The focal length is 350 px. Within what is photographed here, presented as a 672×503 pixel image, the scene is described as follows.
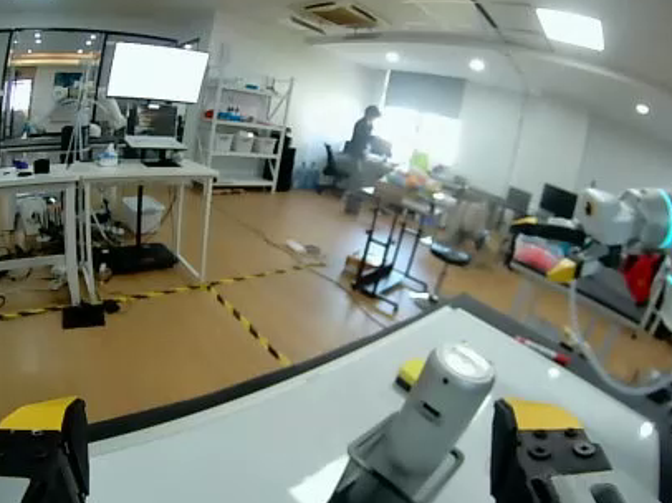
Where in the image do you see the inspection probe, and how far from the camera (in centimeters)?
(439, 409), 19.4 centimeters

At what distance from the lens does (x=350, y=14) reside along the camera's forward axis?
350.8 cm

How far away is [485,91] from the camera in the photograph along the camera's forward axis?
4.33 meters

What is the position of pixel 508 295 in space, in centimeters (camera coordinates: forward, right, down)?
(323.2, 176.2, 43.4)

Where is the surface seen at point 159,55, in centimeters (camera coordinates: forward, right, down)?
(167.4, -102.3, -119.7)

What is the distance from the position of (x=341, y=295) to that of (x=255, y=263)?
0.71 metres

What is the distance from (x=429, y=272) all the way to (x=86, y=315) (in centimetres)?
283.5

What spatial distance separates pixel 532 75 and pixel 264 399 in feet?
15.37

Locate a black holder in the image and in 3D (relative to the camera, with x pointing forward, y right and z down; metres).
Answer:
(378, 498), at (0.216, 0.038, 0.186)

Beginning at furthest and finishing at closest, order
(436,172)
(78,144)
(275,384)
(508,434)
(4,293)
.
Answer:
(436,172), (78,144), (4,293), (275,384), (508,434)

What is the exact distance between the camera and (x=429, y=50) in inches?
156.37

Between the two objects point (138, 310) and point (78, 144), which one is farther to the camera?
point (78, 144)

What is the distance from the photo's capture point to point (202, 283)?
84.82 inches

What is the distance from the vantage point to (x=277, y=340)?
5.913 feet

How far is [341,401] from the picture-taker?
1.370 feet

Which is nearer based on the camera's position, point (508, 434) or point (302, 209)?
point (508, 434)

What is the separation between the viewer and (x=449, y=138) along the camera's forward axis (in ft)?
15.74

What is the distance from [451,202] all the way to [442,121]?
2.78 m

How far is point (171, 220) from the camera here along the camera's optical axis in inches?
119.33
